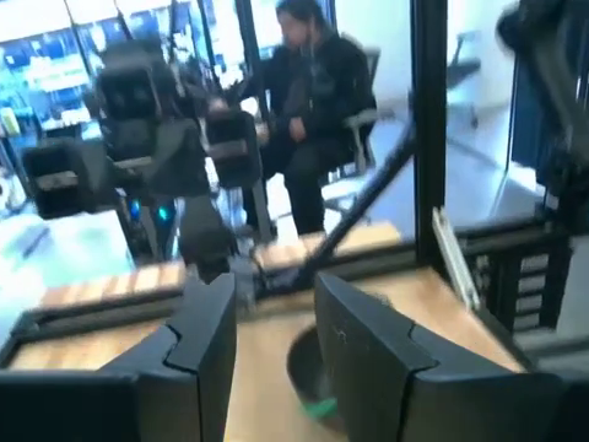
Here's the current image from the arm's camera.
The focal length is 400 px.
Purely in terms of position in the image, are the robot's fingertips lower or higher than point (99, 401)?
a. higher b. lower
a

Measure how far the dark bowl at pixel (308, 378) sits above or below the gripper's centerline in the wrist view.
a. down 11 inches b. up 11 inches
a

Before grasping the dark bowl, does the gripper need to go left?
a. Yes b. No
b

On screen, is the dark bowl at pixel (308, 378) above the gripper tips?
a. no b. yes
a

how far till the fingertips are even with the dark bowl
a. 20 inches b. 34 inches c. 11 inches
c

